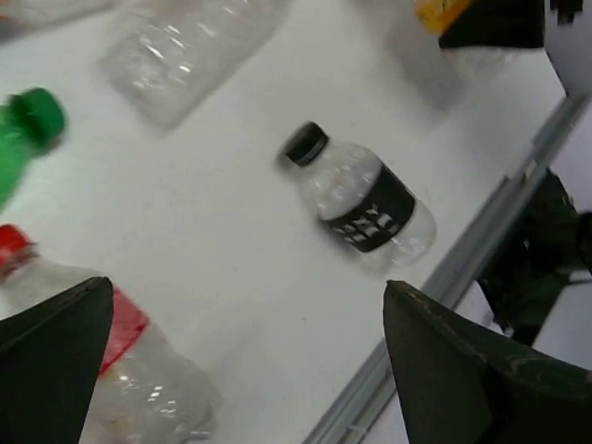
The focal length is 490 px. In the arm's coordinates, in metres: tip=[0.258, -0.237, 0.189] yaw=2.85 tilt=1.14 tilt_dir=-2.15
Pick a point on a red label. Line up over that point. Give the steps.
Red label: at (130, 320)
Going straight down, the gripper lands at: (123, 303)
Gap right in the image: about 0.003 m
Gap up in the image: about -0.009 m
Image right, in the arm's axes = (cos(yaw), sin(yaw)) = (cos(2.85), sin(2.85)) = (-0.958, 0.287)
Image up, in the arm's axes = (-sin(yaw), cos(yaw)) = (-0.287, -0.958)
Move = gap right * image right + gap up * image up = 0.003 * (-0.958, 0.287) + (-0.009) * (-0.287, -0.958) = (0.000, 0.009) m
New position = tip + move = (0.258, -0.237) + (0.000, 0.009) = (0.258, -0.228) m
Length of the move = sqrt(0.000^2 + 0.009^2) = 0.009 m
Already lined up (within 0.02 m)? 0.009 < 0.02, so yes
